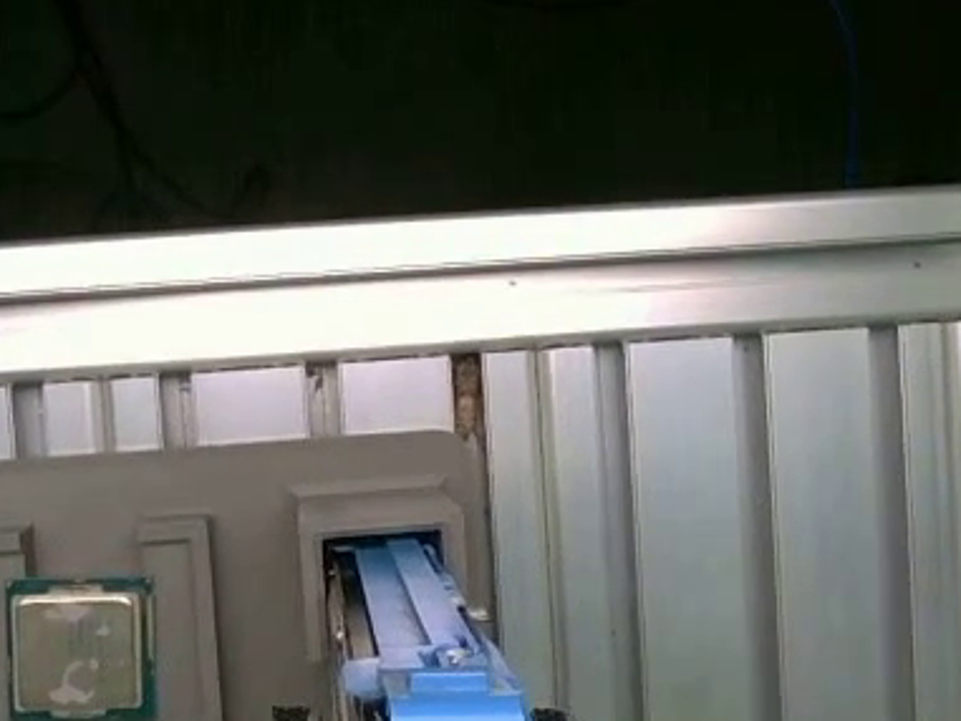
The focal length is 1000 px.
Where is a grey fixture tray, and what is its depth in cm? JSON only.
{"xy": [248, 477], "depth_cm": 26.5}
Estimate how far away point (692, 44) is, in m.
1.120
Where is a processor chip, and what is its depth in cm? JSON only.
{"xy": [81, 654], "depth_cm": 25.1}
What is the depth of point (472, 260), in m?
0.275
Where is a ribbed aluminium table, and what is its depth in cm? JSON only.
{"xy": [778, 578], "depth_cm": 28.2}
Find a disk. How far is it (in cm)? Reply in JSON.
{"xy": [417, 616], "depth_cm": 17.7}
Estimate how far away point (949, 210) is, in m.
0.280
